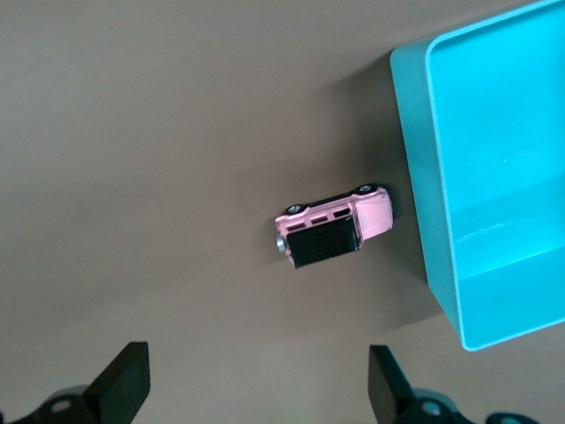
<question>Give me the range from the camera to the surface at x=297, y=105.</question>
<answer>37.6 cm</answer>
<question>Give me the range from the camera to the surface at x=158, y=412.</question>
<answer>52.4 cm</answer>
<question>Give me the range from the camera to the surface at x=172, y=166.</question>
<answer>38.6 cm</answer>
